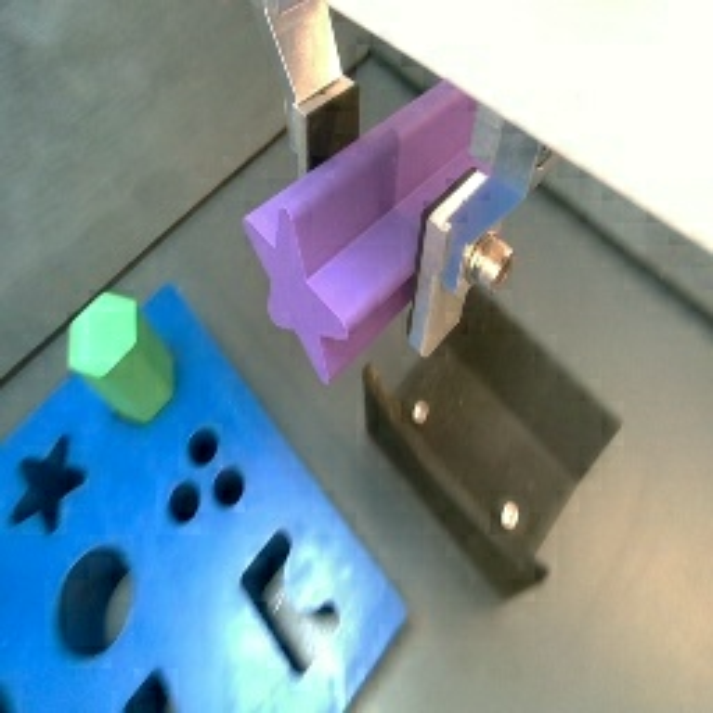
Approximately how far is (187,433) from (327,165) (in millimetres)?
183

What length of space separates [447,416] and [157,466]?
18.9cm

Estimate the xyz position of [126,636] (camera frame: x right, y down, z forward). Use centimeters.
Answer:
(-11.7, 11.0, 22.8)

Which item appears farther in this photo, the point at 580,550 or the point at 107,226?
the point at 107,226

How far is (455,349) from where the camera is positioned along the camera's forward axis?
1.050 ft

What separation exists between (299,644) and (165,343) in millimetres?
168

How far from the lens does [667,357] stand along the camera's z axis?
315 millimetres

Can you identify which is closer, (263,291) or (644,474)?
(644,474)

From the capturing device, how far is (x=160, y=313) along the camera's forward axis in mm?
300

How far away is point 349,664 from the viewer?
21.7 cm

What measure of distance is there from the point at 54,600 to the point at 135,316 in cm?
12.5

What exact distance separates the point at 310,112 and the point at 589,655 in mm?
269

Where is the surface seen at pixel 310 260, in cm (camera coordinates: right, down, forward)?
(-1.1, -2.1, 12.3)

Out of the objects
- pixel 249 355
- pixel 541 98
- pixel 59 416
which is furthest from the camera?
pixel 249 355

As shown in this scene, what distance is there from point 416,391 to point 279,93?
0.26 meters

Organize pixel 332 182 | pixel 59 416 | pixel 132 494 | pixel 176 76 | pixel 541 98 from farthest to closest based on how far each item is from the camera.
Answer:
pixel 176 76 → pixel 59 416 → pixel 132 494 → pixel 332 182 → pixel 541 98

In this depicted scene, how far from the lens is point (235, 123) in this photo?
0.40 m

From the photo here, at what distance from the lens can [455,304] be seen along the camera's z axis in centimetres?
13.0

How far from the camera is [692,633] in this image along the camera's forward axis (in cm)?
25.3

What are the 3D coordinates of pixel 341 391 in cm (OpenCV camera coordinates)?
(-0.5, 1.8, 32.4)

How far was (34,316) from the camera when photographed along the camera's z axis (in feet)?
1.14

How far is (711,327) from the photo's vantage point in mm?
321

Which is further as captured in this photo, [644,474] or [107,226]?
[107,226]
